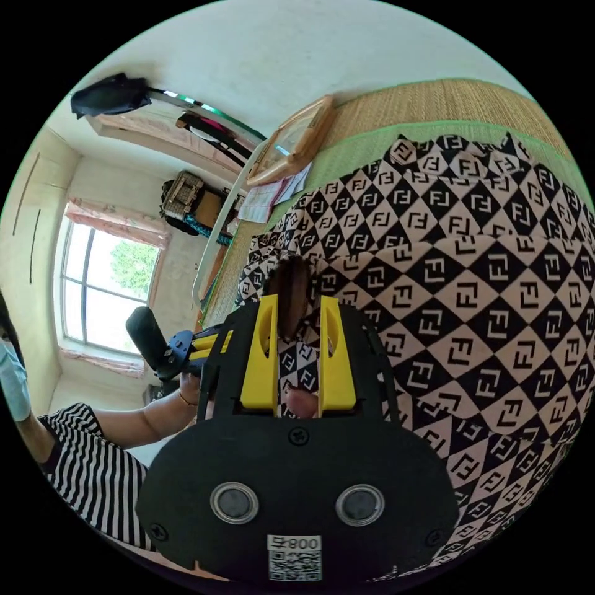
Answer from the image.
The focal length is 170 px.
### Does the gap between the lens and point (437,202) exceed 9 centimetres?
yep

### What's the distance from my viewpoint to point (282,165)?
roughly 43.1 centimetres

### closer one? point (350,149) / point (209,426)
point (209,426)

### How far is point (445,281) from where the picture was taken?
roughly 14.8 centimetres

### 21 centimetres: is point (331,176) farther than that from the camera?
yep

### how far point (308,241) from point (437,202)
roughly 23.4 centimetres

